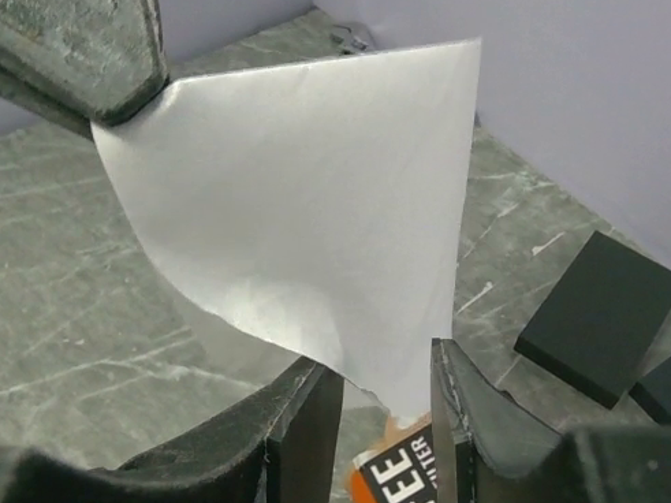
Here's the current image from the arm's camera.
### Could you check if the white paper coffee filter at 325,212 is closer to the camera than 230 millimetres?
yes

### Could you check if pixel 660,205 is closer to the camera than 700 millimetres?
yes

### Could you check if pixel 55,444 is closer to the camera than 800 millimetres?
yes

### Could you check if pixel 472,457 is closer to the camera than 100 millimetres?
yes

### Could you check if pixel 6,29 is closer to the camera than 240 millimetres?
yes

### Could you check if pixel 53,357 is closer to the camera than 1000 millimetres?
yes

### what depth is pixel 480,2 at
about 641 millimetres

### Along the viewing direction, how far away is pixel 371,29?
about 828 millimetres

